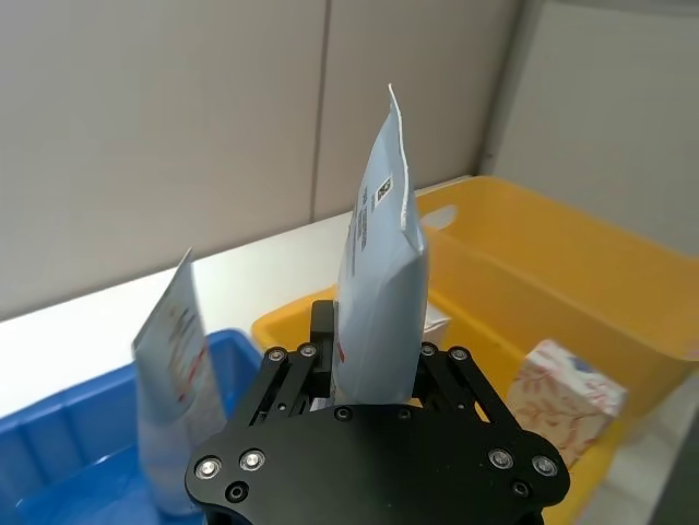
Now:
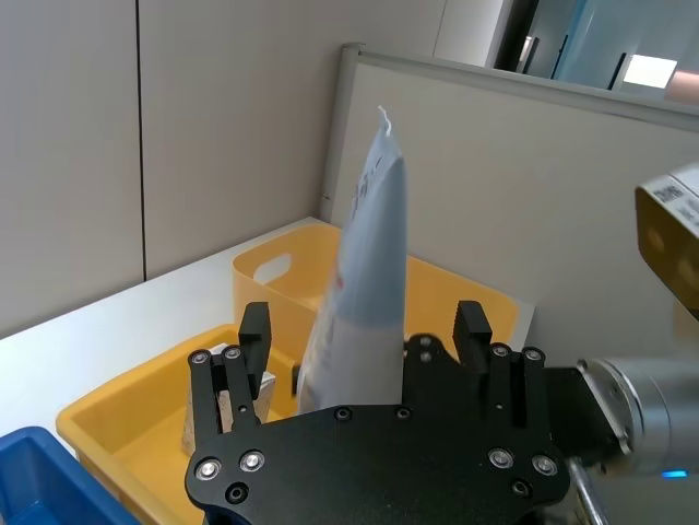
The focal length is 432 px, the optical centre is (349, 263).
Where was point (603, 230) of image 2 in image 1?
out of view
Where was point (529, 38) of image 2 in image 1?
out of view
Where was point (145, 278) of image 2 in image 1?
[312, 219]
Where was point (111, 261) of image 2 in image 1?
[287, 200]
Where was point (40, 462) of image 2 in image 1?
[239, 359]
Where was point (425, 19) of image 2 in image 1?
out of view
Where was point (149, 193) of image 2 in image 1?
[324, 136]
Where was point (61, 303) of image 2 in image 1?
[245, 234]
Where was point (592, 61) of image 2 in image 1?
out of view
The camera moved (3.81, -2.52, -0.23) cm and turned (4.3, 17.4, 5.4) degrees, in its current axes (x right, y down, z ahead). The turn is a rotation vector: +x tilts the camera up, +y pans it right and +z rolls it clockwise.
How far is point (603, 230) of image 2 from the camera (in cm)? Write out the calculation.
Same point in image 1: out of view, so can't triangulate
Estimated depth ≈ 67.0 cm
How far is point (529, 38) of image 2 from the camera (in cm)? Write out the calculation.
Same point in image 1: out of view, so can't triangulate
Estimated depth ≈ 210.3 cm
